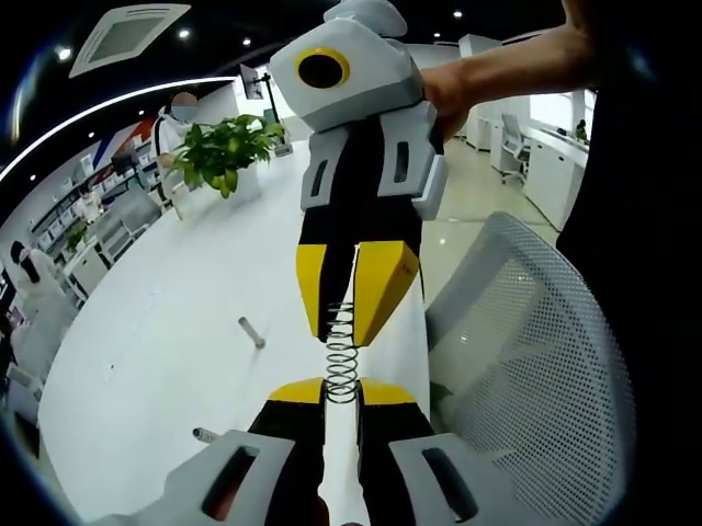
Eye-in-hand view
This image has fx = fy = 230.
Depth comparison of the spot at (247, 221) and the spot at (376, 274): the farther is the spot at (247, 221).
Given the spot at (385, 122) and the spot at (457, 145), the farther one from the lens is the spot at (457, 145).
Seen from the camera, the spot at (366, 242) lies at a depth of 9.9cm.
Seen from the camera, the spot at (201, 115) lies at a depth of 397.5cm.
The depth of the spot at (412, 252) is 9.5cm.
